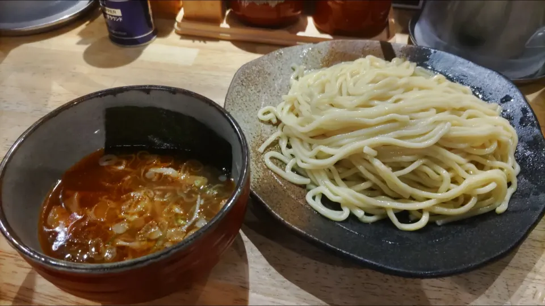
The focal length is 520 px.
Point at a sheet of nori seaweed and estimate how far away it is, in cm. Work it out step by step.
Position in the image: (163, 135)
Endpoints: (104, 122), (230, 150)
Size in pixels = √((230 − 104)² + (150 − 122)²) = 129 px
Real size ≈ 8.3 cm
Distance from the camera = focal length × real size ÷ size in pixels = 520 × 8.3 ÷ 129 = 33.5 cm
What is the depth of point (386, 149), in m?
0.39
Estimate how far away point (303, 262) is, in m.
0.34
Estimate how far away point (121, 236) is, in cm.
29.8
